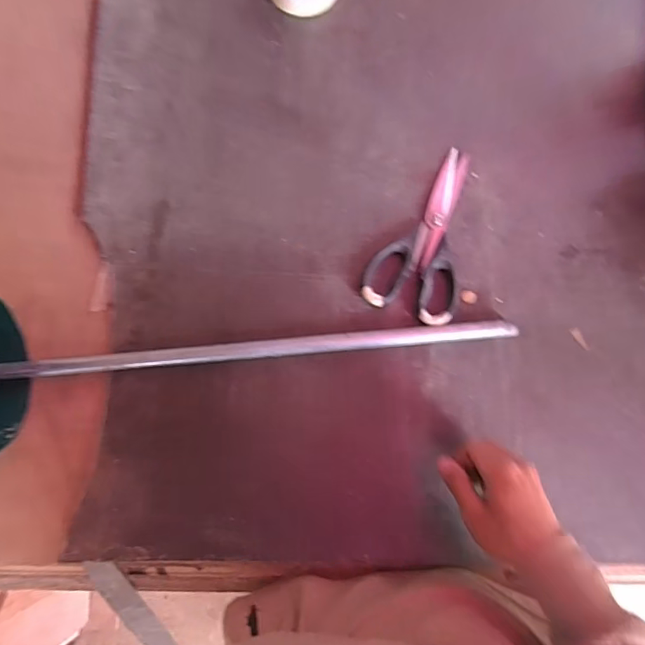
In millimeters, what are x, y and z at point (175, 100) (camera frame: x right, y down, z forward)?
(-184, -275, 611)

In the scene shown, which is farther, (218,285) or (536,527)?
(218,285)

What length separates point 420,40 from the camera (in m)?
0.625

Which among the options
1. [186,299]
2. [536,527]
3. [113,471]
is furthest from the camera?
[186,299]

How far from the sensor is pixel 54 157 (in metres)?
0.585

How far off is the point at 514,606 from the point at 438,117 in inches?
21.83

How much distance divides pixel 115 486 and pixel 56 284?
24.3 cm

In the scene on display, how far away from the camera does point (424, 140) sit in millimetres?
606

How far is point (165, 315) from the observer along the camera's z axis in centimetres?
55.7

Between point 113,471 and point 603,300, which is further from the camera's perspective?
point 603,300

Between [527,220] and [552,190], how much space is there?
1.96 inches

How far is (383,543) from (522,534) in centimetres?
15.9

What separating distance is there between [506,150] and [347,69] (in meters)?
0.223

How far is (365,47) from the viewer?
625 mm

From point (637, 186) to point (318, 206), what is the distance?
1.269 ft

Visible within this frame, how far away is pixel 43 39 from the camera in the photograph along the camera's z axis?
24.15 inches

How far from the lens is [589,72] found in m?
0.629

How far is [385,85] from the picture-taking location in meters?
0.618

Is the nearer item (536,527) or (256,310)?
(536,527)

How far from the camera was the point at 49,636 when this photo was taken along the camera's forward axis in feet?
3.511

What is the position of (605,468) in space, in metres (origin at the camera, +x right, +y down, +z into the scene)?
(0.315, 0.164, 0.541)

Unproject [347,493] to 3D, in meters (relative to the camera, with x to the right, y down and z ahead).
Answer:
(0.027, 0.190, 0.529)

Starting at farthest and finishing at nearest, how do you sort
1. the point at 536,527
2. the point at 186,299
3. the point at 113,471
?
the point at 186,299 → the point at 113,471 → the point at 536,527
